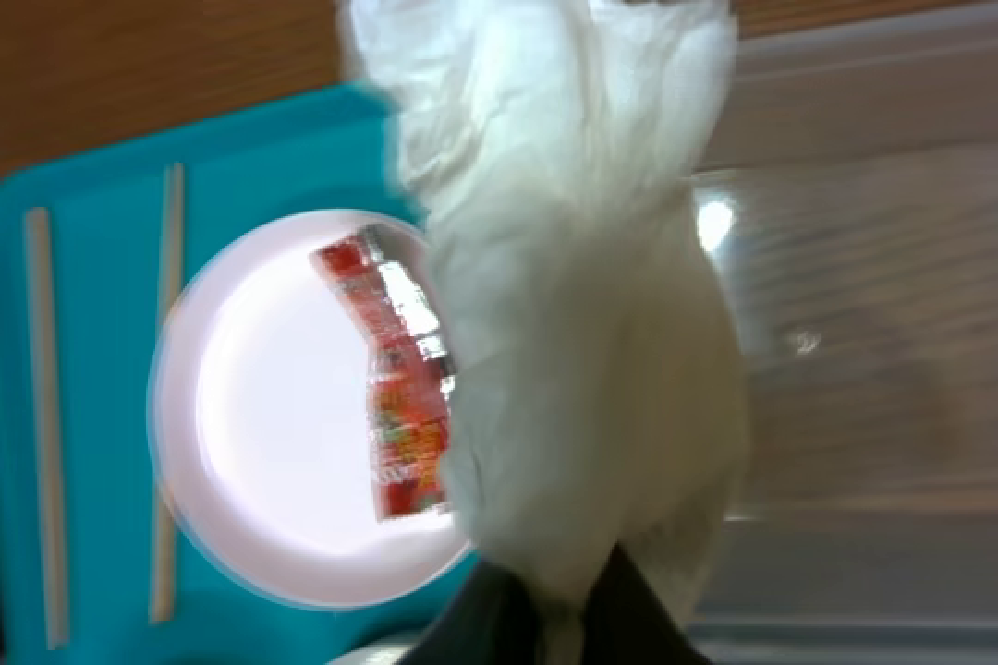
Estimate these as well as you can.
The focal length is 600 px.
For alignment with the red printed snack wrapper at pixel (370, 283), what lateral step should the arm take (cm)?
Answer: left: 8.5
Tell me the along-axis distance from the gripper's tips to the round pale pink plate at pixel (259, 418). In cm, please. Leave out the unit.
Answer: 18.5
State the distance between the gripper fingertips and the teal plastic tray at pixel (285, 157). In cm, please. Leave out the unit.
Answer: 28.9
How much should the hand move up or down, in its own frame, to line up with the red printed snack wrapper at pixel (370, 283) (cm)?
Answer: down: 2.4
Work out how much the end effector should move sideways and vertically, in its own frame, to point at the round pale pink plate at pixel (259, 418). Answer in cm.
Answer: left: 15.0, down: 9.6
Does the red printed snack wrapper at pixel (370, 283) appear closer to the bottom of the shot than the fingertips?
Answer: no
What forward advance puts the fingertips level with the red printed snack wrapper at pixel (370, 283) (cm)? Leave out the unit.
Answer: 18.8
